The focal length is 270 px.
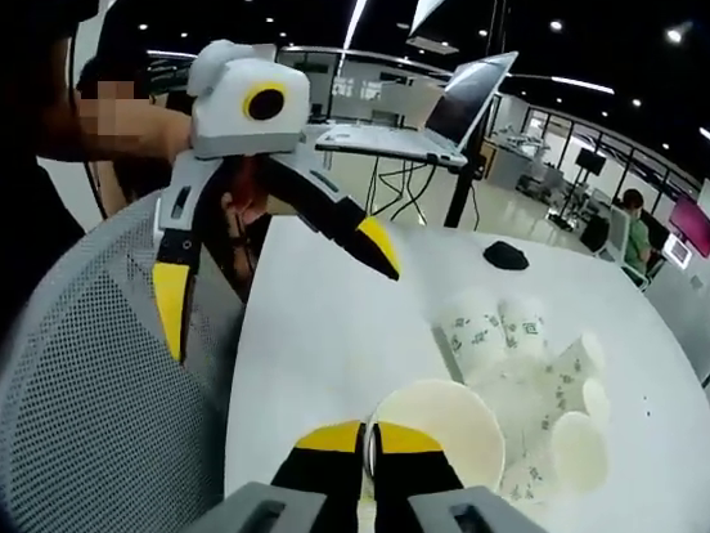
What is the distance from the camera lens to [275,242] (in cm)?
41.7

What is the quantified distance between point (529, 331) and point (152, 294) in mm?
368

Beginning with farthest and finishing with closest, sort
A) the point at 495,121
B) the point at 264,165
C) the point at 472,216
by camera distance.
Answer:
the point at 495,121 > the point at 472,216 > the point at 264,165

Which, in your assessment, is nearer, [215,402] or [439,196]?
[215,402]

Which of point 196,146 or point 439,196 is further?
point 439,196

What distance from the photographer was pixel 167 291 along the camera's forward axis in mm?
112

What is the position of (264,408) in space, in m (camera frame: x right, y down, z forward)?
(-0.081, 0.123, 0.204)

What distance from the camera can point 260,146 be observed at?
0.155 m

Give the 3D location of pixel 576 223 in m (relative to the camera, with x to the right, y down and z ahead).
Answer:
(3.714, -0.837, 3.403)

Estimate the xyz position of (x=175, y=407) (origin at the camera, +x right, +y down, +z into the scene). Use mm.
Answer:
(-154, 113, 168)

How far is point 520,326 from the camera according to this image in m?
0.253

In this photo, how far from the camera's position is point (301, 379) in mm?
236

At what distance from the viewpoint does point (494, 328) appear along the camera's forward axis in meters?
0.236

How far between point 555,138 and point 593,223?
2236 millimetres

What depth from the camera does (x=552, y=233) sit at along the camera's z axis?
9.691ft

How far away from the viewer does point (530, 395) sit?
0.784 ft

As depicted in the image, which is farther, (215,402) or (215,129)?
(215,402)

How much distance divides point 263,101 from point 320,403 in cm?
23.6

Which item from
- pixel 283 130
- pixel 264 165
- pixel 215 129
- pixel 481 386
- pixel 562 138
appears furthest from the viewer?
pixel 562 138

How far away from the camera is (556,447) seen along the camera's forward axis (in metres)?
0.117

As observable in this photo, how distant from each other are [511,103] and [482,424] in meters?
6.311

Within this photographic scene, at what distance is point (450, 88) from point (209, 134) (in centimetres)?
67.4

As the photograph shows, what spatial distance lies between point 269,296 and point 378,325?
13.7cm
